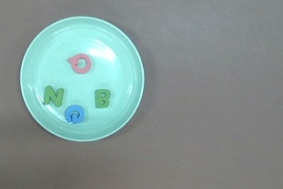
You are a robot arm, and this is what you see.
Q: need width of the mint green plate at column 122, row 64
Reply in plain English.
A: 20 centimeters or so.
